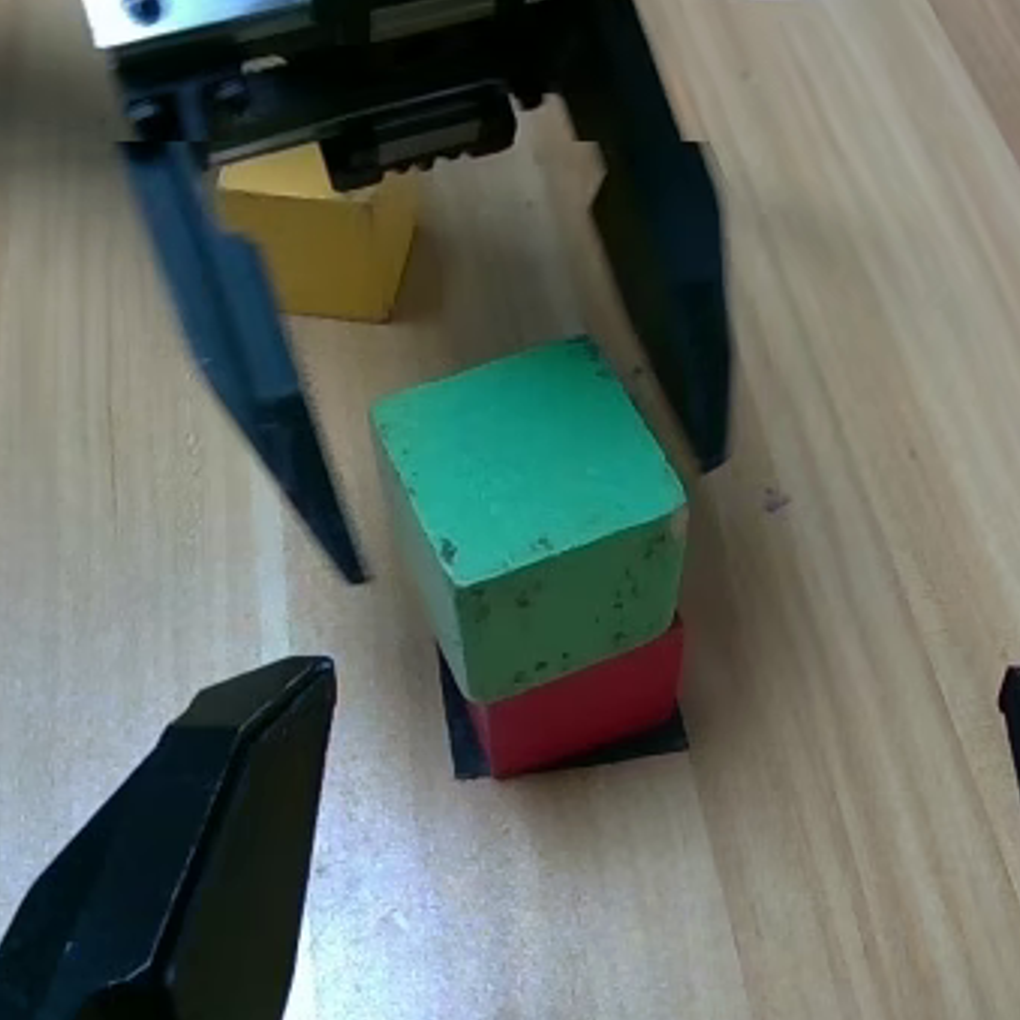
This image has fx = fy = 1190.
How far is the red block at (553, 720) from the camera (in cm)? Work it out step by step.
True span ≈ 4.2 cm
Endpoints: (484, 750), (680, 666)
Span in pixels = √((680 − 484)² + (750 − 666)²) = 213 px
Depth = focal length × true span ÷ span in pixels = 1190 × 4.2 ÷ 213 = 23.5 cm
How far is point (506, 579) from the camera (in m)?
0.187
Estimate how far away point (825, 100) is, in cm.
36.2
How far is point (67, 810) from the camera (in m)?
0.241
